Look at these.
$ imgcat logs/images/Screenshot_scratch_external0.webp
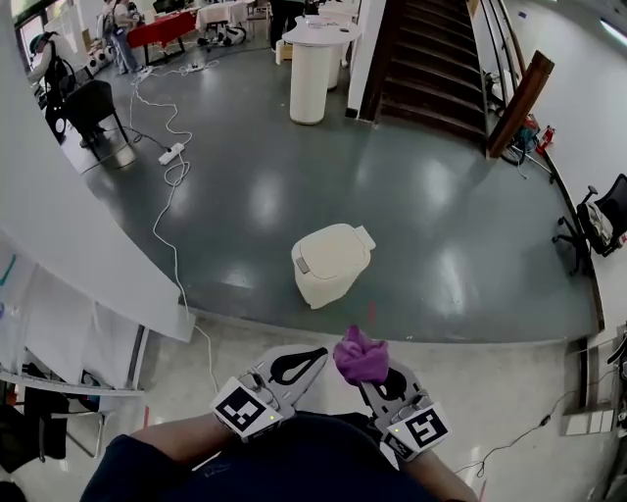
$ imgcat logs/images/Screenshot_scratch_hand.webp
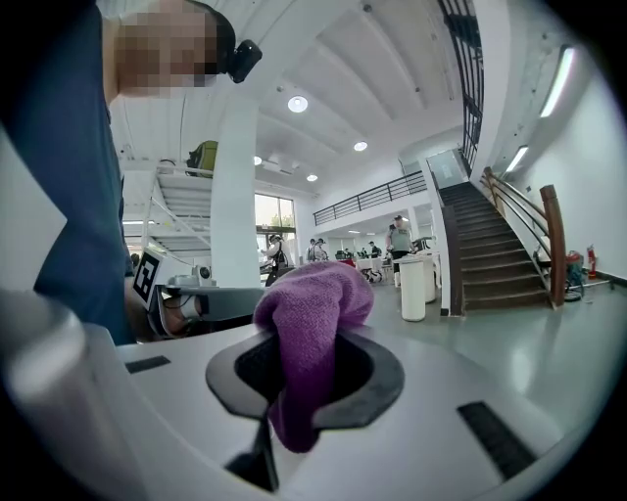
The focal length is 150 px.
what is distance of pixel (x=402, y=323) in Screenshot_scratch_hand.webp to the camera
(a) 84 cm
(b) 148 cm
(b)
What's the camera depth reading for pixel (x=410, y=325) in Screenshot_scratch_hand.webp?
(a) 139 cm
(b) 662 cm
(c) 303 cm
(a)
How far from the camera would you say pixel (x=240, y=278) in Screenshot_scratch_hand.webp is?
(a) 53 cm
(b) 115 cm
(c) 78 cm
(c)
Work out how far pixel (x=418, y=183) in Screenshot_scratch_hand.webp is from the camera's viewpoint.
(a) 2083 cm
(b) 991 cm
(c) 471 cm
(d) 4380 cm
(c)
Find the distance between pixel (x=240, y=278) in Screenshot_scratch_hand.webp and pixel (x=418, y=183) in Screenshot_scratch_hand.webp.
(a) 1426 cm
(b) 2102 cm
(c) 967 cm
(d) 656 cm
(d)
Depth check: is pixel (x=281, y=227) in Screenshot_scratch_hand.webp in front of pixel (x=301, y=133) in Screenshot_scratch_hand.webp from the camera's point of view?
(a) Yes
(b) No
(b)
